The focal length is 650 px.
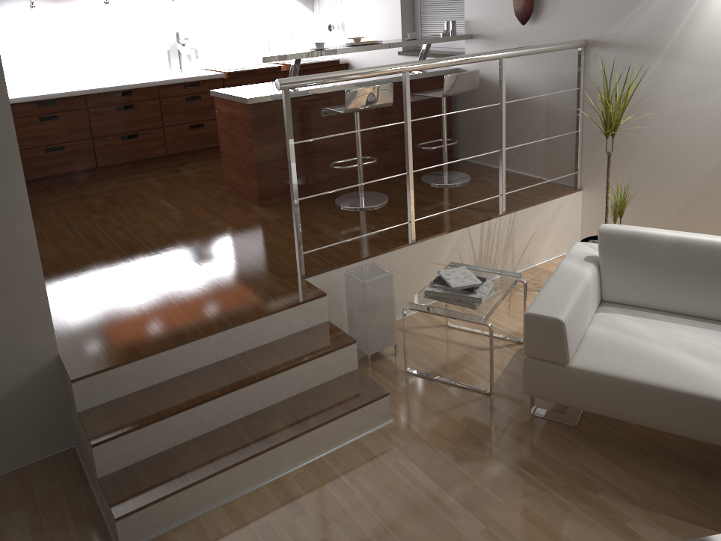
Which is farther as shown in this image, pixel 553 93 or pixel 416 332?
pixel 553 93

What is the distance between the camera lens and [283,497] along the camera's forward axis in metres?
2.71

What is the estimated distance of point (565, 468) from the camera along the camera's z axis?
9.10 feet

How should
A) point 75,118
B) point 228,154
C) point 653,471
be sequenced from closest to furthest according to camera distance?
1. point 653,471
2. point 228,154
3. point 75,118

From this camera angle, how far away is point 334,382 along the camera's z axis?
124 inches

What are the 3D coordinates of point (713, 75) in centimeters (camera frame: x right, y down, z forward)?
(202, -111, 364)

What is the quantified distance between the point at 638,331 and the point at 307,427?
1474 millimetres

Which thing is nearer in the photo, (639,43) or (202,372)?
(202,372)

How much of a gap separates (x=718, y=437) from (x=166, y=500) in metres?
2.04

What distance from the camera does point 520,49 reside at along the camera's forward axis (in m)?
3.93

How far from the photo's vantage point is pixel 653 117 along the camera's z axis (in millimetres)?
4029

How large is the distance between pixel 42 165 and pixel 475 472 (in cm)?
432

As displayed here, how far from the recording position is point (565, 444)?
2.90 metres

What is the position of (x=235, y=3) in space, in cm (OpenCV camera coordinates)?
(-128, -272, 639)

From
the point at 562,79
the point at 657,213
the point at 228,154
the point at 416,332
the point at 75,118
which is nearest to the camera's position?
the point at 416,332

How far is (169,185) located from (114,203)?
526mm

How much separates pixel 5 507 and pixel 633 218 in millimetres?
3831

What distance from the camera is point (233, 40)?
6.50 m

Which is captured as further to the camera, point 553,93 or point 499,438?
point 553,93

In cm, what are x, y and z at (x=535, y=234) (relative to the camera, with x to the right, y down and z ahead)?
(119, -25, 450)

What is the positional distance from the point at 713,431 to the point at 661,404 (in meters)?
0.19

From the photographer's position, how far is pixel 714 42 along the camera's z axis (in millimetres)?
3571

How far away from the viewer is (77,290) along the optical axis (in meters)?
3.52
